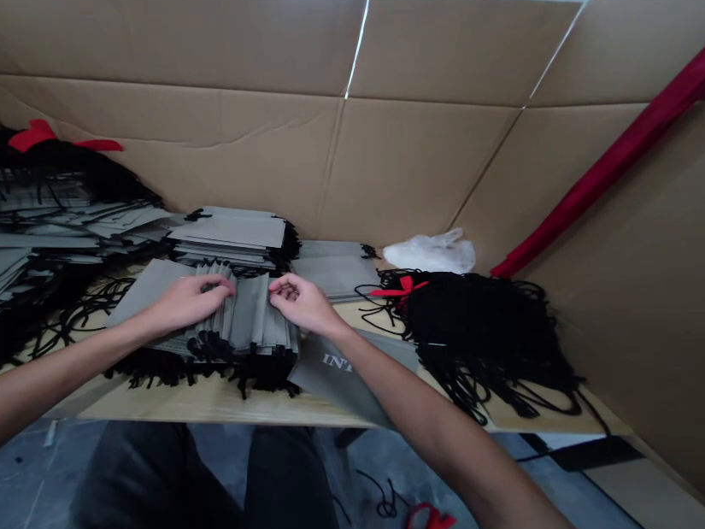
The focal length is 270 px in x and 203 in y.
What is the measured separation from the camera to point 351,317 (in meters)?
0.521

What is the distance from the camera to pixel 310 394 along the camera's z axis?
349 mm

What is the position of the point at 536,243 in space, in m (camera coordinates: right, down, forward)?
(0.302, -0.048, 0.561)

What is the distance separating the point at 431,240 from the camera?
0.720 meters

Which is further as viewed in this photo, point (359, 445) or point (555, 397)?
point (359, 445)

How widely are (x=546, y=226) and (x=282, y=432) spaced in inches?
27.50

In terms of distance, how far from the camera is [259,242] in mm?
459

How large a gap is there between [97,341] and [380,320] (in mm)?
440

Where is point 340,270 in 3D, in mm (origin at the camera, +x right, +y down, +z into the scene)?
(-31, 19, 641)

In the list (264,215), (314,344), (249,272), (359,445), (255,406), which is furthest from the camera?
(359,445)

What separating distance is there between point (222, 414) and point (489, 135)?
839mm

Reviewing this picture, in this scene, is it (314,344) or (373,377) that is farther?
(314,344)

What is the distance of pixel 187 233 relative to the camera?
16.70 inches

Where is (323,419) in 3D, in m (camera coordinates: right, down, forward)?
(-0.036, 0.256, 0.330)

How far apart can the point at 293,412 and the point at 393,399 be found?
12.6 centimetres

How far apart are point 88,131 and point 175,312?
619mm

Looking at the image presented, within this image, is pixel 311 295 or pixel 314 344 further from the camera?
pixel 314 344

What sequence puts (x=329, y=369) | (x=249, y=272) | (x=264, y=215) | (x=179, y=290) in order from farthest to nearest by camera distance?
(x=264, y=215) → (x=249, y=272) → (x=329, y=369) → (x=179, y=290)

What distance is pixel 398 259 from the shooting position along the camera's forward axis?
758mm

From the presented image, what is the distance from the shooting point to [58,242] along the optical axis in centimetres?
34.8

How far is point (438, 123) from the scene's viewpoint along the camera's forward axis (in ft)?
2.094

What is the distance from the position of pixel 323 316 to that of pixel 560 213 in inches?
17.40

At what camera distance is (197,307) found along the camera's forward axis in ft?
0.861
